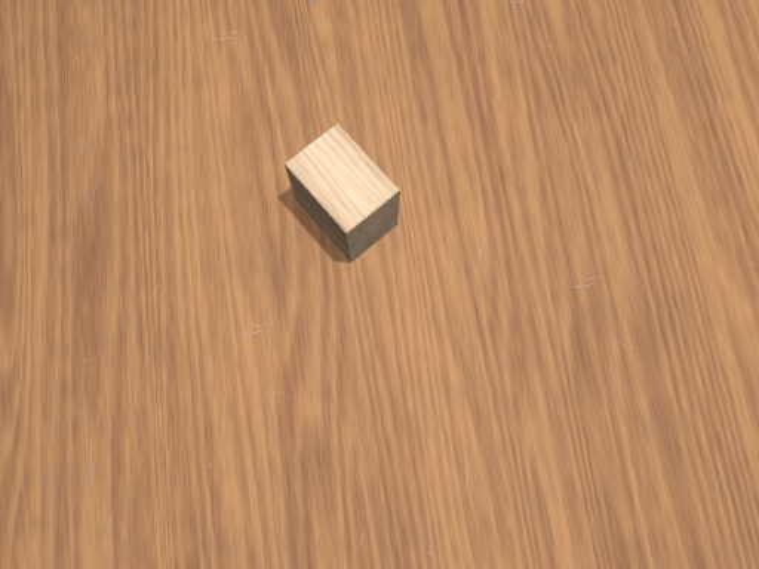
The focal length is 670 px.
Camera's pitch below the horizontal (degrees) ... 76
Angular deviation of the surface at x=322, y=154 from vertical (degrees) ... 90
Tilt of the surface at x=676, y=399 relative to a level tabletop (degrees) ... 0
